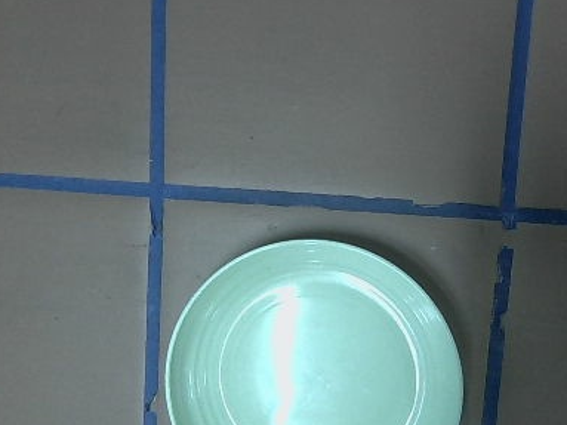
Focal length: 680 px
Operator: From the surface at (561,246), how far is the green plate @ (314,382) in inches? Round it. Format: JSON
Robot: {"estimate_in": 8}
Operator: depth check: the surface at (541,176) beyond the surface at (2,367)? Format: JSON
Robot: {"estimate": false}
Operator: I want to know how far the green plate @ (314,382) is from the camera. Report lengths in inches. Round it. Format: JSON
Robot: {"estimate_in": 19}
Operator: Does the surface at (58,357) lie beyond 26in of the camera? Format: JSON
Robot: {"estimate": false}
